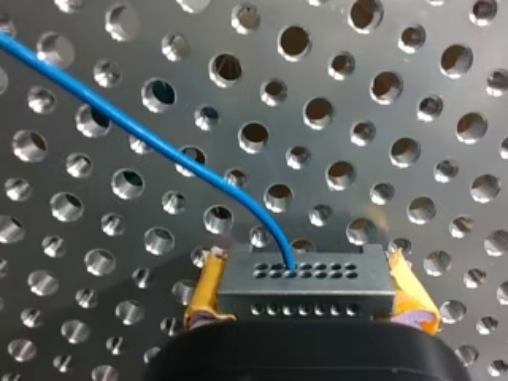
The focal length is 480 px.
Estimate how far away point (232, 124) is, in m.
0.137
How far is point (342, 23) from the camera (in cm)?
12.8
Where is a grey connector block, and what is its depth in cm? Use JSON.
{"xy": [338, 286], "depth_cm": 10.6}
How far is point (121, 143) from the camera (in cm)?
13.7
